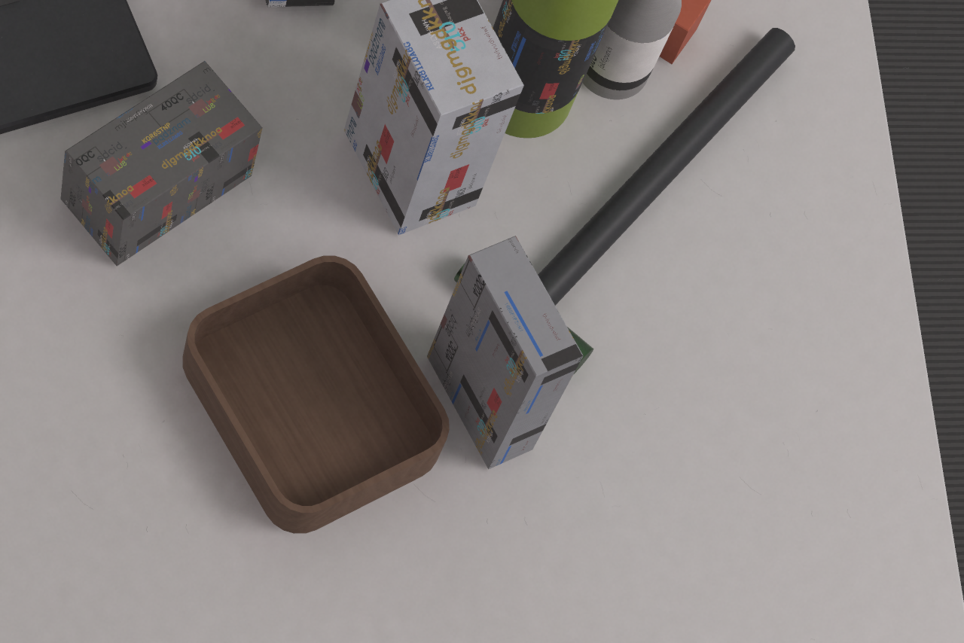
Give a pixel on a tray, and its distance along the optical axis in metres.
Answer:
(314, 394), 1.968 metres

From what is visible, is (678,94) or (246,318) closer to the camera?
(246,318)

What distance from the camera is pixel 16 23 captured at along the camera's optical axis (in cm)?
203.3

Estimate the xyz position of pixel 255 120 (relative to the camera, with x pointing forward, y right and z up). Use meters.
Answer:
(1.962, -0.160, 0.142)

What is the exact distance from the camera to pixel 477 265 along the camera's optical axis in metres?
1.84

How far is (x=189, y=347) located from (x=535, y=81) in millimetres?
318

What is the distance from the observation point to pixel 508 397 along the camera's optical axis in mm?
1875

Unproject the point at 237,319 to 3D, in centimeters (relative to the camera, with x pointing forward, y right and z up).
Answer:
(197.6, -17.4, 0.1)

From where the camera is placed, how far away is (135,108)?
1948 millimetres

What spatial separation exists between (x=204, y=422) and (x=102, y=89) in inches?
10.42

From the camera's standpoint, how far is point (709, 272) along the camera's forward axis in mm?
2066

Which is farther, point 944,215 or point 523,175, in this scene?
point 944,215

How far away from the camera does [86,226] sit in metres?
1.99

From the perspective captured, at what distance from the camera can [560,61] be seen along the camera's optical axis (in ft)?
6.48

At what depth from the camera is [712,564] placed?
1973 millimetres

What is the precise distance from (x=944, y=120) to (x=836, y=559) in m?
1.28

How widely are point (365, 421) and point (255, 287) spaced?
0.401ft

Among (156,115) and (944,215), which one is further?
(944,215)
